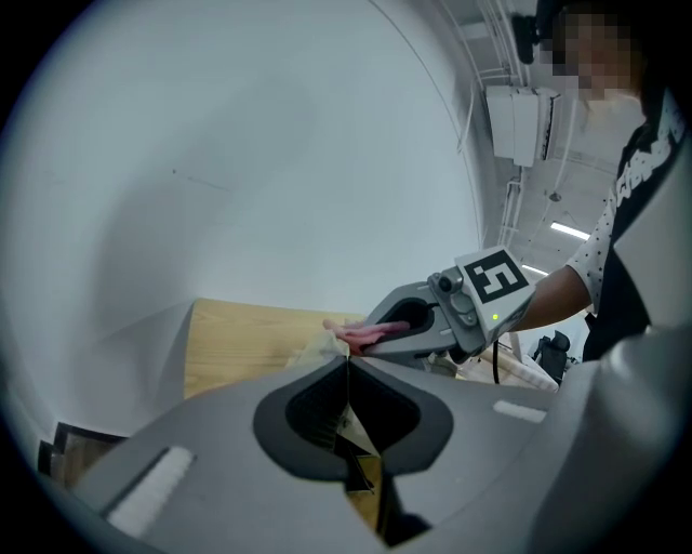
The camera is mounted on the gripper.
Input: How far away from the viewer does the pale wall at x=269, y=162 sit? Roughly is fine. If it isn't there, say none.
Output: Approx. 12 in.
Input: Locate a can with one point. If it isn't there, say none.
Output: none
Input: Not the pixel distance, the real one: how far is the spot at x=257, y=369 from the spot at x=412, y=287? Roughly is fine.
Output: Approx. 10 in.
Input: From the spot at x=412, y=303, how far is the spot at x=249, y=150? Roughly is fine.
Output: Approx. 17 in.
